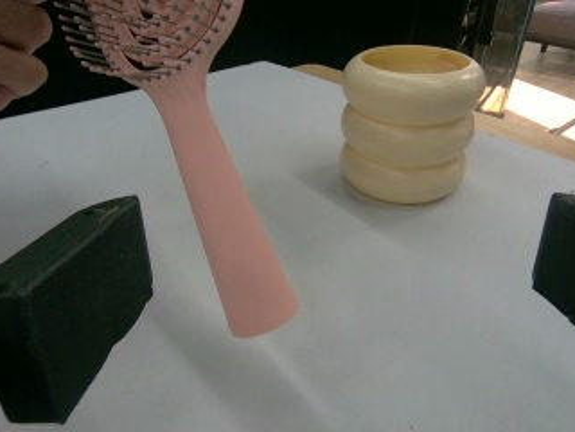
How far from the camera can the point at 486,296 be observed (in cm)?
22.3

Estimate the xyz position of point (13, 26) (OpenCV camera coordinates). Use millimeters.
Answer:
(-125, -87, 186)

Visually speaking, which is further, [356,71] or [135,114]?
[135,114]

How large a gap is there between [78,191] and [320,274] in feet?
0.744

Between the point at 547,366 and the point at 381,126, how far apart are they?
17.3cm

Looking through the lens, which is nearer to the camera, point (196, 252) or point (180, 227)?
point (196, 252)

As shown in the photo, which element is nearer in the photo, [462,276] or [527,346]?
[527,346]

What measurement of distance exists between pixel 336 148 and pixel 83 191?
0.755 ft

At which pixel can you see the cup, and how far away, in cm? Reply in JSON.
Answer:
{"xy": [412, 123], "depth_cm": 25.7}

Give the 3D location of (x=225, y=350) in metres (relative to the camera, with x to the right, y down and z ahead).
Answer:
(-0.032, 0.069, 0.204)

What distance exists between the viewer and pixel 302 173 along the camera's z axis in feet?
1.144

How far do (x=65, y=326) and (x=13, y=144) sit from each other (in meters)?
0.445

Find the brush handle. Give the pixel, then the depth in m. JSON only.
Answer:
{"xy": [227, 234], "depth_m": 0.163}

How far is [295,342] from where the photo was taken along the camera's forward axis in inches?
8.08

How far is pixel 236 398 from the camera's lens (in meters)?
0.183

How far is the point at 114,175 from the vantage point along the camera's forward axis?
1.185 ft

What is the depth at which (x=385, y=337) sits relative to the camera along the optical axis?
0.204 meters

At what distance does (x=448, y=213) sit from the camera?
29.0 cm

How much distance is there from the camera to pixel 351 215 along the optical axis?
0.967 feet
